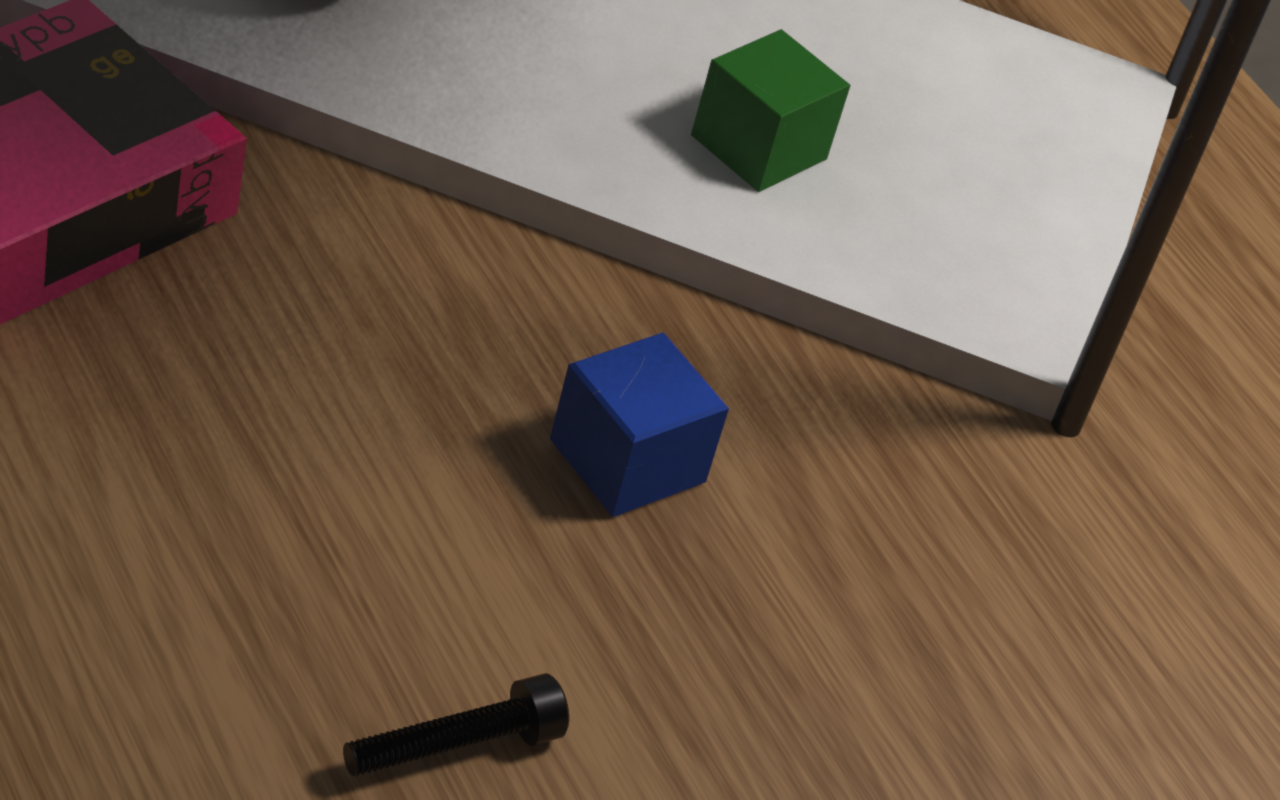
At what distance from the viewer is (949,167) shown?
0.802m

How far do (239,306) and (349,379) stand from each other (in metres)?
0.036

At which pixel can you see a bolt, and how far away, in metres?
[520, 713], 0.636 metres

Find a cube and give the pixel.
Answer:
(638,423)

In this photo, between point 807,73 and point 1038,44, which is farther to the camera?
point 1038,44

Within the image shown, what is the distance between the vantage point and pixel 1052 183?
80.7cm

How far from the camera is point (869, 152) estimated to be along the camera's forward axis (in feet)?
2.625

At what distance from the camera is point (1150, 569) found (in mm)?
723

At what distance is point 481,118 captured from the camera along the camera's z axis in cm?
77.7

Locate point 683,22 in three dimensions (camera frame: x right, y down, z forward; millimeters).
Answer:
(13, -110, 826)

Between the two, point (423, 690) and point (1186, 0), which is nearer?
point (423, 690)

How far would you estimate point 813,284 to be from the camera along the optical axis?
756 millimetres

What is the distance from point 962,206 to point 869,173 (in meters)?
0.028

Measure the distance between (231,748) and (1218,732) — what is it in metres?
0.240

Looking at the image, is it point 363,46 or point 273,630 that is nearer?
point 273,630

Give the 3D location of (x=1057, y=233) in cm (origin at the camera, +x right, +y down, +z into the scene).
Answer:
(11.7, -4.7, 79.1)

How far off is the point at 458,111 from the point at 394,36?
0.114 ft

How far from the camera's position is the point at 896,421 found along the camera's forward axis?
2.437 feet

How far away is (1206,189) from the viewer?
0.839 m
